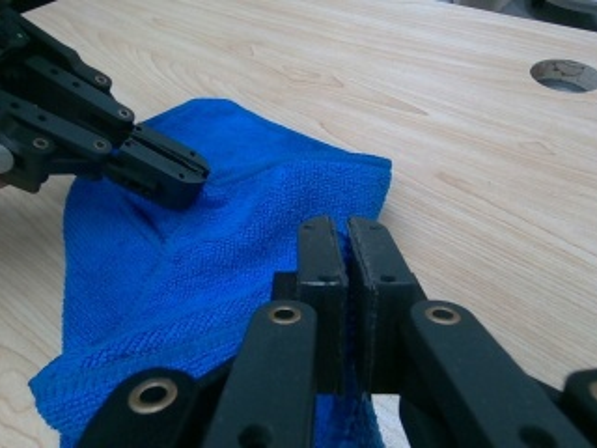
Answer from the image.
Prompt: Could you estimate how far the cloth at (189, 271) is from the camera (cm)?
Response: 19.2 centimeters

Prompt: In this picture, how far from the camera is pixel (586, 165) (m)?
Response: 0.240 meters

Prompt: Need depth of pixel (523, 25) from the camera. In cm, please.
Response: 36.3 centimeters

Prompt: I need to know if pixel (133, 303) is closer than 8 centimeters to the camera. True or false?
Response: false

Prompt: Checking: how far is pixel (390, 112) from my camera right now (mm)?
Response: 290 millimeters

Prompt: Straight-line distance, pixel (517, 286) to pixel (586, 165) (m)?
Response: 0.107 meters

